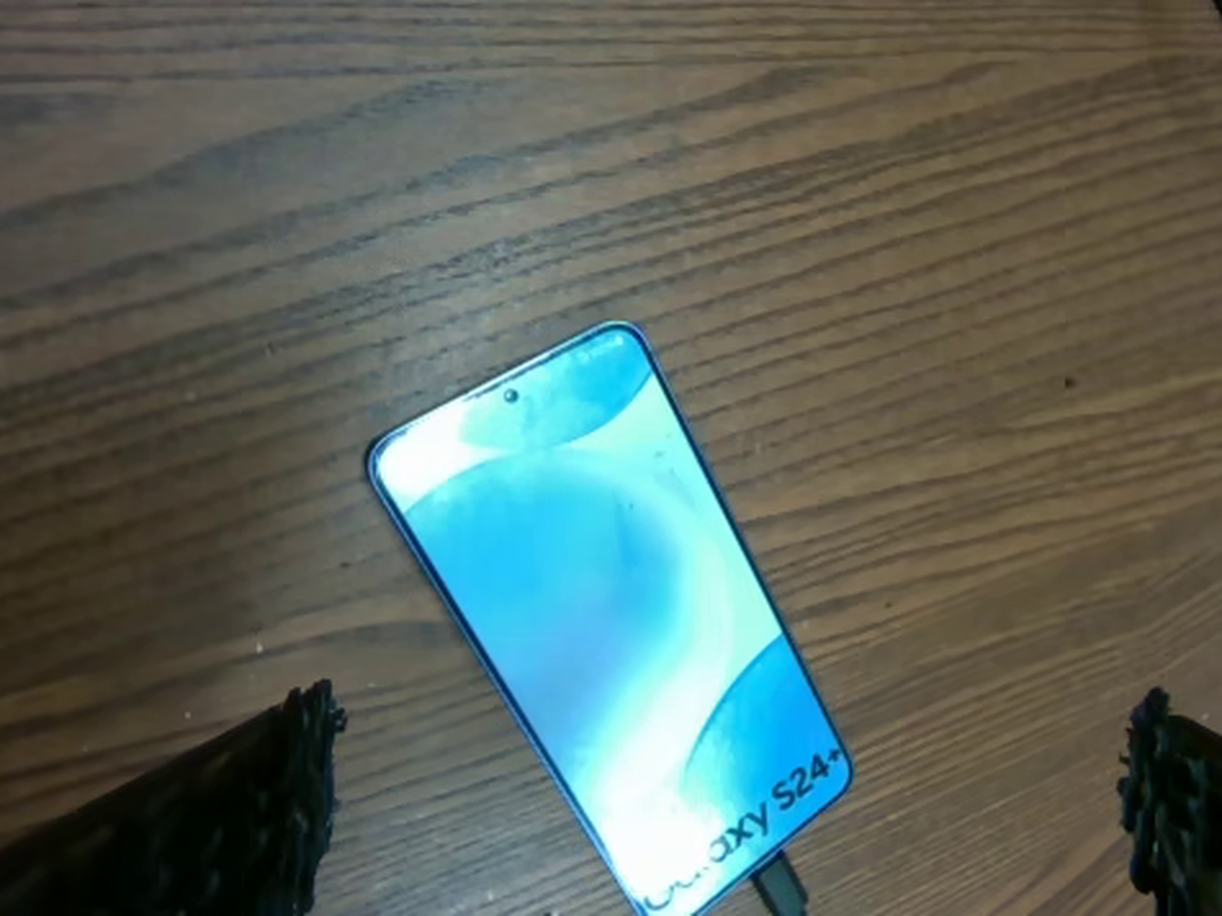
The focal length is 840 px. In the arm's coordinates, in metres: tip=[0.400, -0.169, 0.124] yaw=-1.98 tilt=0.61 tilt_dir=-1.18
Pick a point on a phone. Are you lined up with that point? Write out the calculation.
Phone: pixel (544, 479)
Spot straight below the gripper: (510, 574)
Offset right in the picture ≈ 0.008 m
Offset up in the picture ≈ 0.024 m
Picture right, in the arm's axes = (cos(yaw), sin(yaw)) = (cos(-1.98), sin(-1.98)) = (-0.398, -0.917)
Picture up, in the arm's axes = (-sin(yaw), cos(yaw)) = (0.917, -0.398)
Move = offset right × picture right + offset up × picture up = 0.008 × (-0.398, -0.917) + 0.024 × (0.917, -0.398) = (0.019, -0.017) m
Target = tip + move = (0.400, -0.169) + (0.019, -0.017) = (0.419, -0.186) m
Distance to move = √(0.019² + (-0.017)²) = 0.025 m
Lined up (within 0.02 m)? 0.025 ≥ 0.02, so no
